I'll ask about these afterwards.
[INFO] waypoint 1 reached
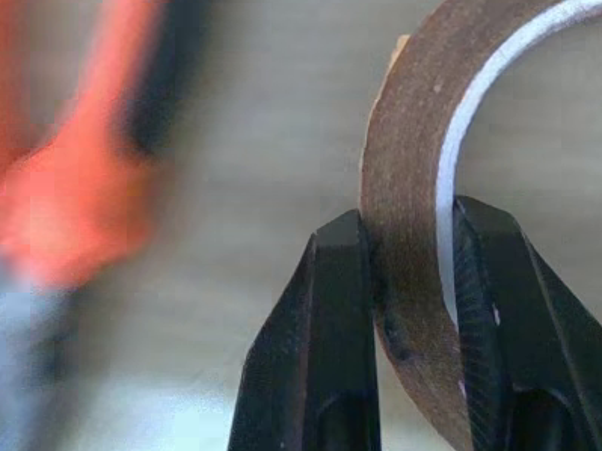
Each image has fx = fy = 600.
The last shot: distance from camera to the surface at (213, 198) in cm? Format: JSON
{"estimate_cm": 11.4}
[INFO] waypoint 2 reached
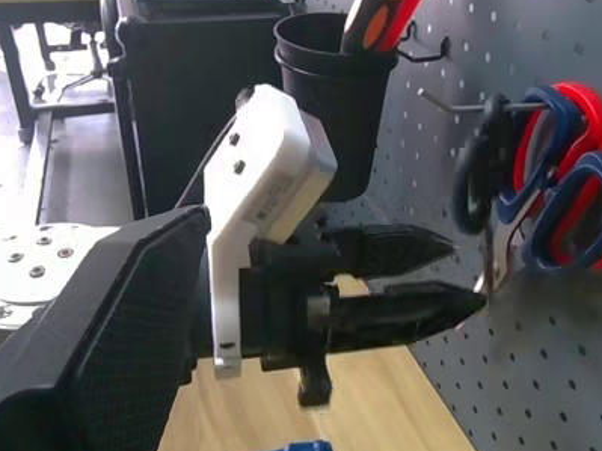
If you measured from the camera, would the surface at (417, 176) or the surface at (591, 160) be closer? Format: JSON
{"estimate": "surface at (591, 160)"}
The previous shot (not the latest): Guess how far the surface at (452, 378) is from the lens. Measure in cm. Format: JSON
{"estimate_cm": 9.4}
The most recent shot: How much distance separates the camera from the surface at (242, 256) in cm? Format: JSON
{"estimate_cm": 22.3}
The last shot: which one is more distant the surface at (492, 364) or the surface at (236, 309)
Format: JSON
{"estimate": "surface at (492, 364)"}
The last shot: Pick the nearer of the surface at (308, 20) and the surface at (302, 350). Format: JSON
{"estimate": "surface at (302, 350)"}
